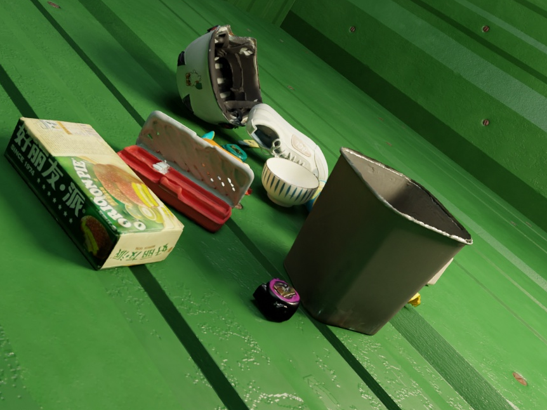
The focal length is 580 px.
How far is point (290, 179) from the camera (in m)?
1.129
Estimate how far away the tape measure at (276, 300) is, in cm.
80.6
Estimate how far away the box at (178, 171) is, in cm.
92.4
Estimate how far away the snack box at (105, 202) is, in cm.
75.7
